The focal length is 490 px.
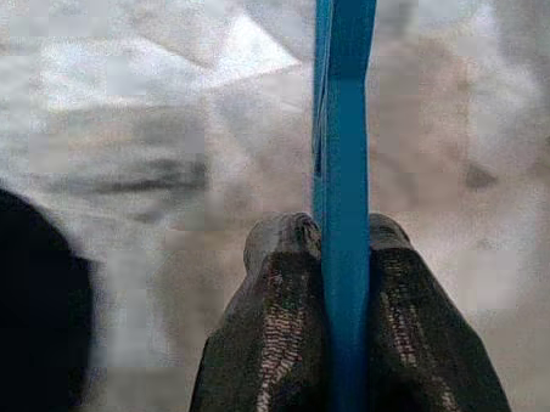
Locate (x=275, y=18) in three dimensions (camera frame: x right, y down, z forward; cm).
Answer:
(0.3, -33.7, 90.1)

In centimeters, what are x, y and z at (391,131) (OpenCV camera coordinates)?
(19.1, -12.1, 80.3)

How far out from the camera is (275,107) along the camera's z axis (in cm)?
82.7

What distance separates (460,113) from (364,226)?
2.671ft

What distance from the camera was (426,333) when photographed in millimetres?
59

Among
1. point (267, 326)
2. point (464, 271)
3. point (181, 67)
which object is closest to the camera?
point (267, 326)

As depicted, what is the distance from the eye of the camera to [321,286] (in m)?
0.07

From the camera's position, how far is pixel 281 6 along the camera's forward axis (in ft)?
2.99

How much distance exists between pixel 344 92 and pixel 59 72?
92.6cm

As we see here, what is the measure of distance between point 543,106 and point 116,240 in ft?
2.39

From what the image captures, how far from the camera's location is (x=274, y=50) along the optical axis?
0.87m

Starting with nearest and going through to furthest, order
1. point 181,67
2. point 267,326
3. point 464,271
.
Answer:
1. point 267,326
2. point 464,271
3. point 181,67

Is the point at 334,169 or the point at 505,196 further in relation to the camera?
the point at 505,196

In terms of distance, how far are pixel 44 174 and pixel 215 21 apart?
0.40 meters

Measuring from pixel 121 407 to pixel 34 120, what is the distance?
1.652ft

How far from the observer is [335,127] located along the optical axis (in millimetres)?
77

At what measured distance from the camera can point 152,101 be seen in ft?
2.80

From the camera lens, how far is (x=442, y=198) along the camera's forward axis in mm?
759

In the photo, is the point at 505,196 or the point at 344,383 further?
the point at 505,196

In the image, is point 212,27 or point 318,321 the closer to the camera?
point 318,321

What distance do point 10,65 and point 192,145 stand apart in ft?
1.25

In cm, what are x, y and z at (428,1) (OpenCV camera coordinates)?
(28.1, -37.2, 89.3)

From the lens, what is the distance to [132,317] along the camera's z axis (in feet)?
2.31
